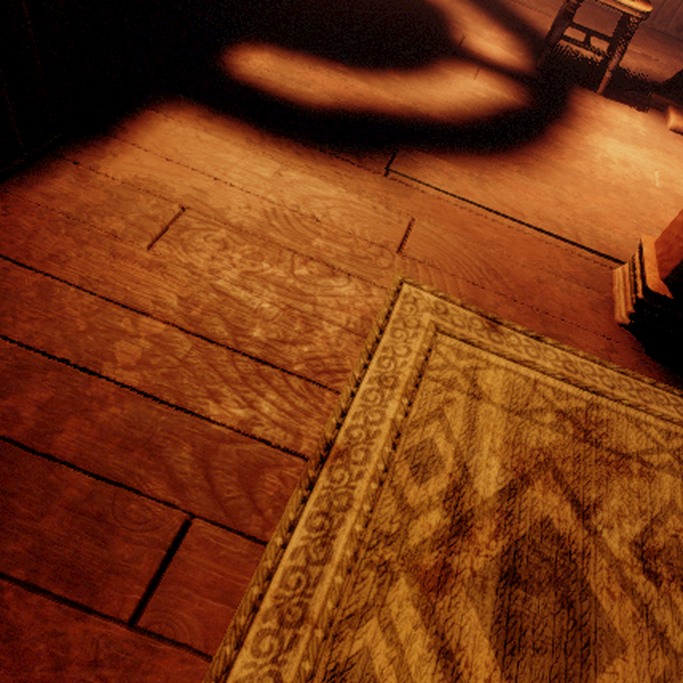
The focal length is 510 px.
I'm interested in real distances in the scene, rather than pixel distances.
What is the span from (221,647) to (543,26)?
5.14 metres

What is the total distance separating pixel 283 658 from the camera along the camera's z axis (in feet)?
3.26

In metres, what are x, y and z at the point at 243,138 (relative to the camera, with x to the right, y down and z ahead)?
(-0.41, -0.85, 2.26)

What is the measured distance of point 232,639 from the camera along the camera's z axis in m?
1.00

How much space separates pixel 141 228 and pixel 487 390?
125 cm

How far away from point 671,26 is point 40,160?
6.16 m

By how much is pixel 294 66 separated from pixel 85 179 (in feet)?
4.80

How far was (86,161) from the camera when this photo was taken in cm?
193

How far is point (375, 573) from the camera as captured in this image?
1135 millimetres

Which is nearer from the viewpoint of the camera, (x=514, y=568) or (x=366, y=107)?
(x=514, y=568)

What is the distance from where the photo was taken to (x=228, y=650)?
3.24ft

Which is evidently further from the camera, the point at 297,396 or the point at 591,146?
the point at 591,146

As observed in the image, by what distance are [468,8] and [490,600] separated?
455cm

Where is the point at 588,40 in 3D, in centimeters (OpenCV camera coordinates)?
(170, -205, 358)

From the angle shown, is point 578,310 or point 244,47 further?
point 244,47

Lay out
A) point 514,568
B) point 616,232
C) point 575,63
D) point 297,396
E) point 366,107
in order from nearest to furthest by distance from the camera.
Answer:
point 514,568 → point 297,396 → point 616,232 → point 366,107 → point 575,63

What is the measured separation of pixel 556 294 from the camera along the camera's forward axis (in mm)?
2028

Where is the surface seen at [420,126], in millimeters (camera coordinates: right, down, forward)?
(416, -1100, 2712)

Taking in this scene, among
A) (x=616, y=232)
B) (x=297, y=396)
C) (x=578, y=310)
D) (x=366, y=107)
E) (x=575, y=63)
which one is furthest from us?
(x=575, y=63)

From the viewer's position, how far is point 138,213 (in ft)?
5.94

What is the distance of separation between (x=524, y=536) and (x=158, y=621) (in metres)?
0.88

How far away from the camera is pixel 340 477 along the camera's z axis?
4.21 ft

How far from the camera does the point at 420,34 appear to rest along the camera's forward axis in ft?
11.8
